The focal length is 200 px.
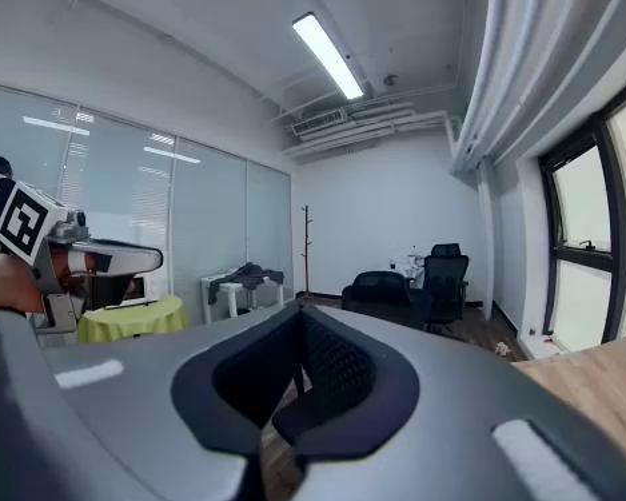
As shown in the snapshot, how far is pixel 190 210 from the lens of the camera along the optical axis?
1.975 metres

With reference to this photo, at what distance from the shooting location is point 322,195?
3.453m

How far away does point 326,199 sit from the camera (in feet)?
11.224

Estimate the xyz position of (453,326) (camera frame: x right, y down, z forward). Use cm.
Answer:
(161.7, 94.9, 212.4)

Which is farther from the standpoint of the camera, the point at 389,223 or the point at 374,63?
the point at 389,223

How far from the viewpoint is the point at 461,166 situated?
212.1 cm

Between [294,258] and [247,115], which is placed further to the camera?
[294,258]

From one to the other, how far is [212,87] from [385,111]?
2.440 meters

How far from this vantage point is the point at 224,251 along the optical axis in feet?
7.935

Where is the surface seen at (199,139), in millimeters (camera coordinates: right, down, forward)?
(-1349, -1254, 1917)

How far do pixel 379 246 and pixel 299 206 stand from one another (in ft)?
5.212

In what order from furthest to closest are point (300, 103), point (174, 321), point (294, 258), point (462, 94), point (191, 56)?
point (294, 258) > point (300, 103) > point (462, 94) > point (191, 56) > point (174, 321)

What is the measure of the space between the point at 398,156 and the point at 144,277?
3465mm

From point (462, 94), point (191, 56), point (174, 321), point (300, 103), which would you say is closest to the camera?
point (174, 321)

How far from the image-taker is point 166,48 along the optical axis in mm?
1224

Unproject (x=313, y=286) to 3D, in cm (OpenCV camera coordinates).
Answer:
(0.1, 64.4, 364.3)

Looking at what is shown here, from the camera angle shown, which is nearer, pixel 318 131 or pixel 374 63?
pixel 374 63

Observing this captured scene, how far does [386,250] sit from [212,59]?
3529 mm

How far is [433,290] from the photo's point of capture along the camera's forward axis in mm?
2092

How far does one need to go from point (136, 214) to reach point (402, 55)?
334.7 centimetres

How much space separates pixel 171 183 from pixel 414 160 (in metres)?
3.244

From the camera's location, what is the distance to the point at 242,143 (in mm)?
2467

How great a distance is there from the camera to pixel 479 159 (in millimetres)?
1786
